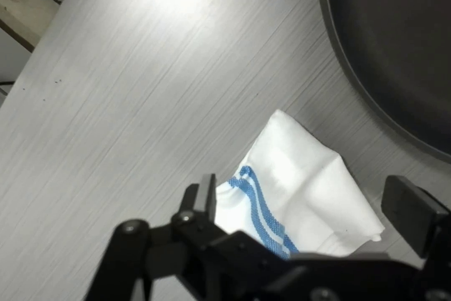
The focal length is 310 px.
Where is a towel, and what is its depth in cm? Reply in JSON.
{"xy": [307, 179], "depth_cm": 27.7}
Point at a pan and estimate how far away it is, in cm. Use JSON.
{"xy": [433, 75], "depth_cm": 25.3}
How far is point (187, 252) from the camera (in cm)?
11.6
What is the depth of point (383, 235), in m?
0.30
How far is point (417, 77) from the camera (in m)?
0.26
